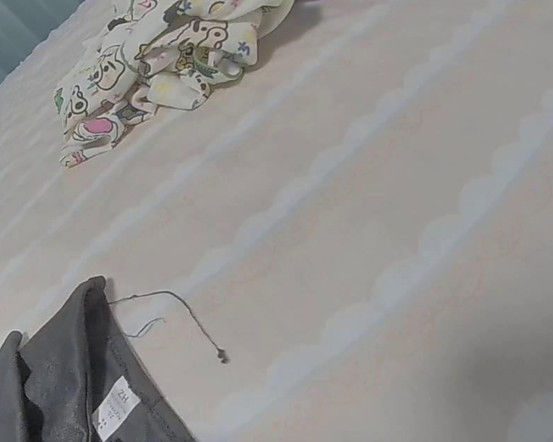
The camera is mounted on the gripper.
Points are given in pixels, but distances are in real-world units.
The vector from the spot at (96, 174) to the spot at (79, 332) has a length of 174 millimeters.
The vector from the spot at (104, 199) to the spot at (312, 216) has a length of 172 millimeters.
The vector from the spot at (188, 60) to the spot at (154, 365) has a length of 249 millimeters.
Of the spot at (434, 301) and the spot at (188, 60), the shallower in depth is the spot at (434, 301).
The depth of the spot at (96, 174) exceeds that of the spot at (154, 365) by 134 millimeters.
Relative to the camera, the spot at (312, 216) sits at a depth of 199 millimeters.
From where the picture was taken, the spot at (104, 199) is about 274 millimeters away.
